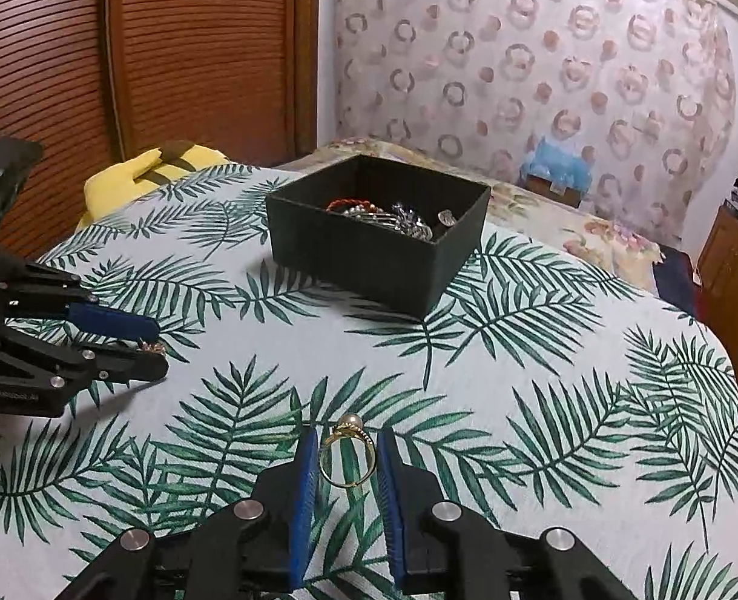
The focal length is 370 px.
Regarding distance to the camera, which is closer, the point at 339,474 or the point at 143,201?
the point at 339,474

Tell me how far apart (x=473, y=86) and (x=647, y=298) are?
75.69 inches

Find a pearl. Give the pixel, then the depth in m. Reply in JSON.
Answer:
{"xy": [347, 458], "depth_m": 0.159}

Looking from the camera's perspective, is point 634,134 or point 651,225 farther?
point 651,225

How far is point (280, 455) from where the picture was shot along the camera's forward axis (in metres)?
0.158

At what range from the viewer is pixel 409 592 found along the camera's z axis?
60 mm

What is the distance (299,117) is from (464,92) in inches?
39.47

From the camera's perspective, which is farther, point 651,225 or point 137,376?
point 651,225

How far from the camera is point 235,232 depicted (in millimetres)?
322

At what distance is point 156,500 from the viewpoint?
13.1 cm

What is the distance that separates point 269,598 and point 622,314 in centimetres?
31.2

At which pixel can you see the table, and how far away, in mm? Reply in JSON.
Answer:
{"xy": [561, 399], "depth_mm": 191}

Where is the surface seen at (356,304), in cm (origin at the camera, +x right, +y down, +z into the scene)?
(-0.8, 0.3, 24.6)

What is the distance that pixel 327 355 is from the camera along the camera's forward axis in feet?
0.687

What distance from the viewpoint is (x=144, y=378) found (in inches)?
6.86

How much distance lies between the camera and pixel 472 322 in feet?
0.786

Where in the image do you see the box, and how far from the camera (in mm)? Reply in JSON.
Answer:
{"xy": [379, 242], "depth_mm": 220}

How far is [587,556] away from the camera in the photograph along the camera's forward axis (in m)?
0.054

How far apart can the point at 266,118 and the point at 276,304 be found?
3.937 ft

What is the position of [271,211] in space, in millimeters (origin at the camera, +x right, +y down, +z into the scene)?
(-68, -64, 253)
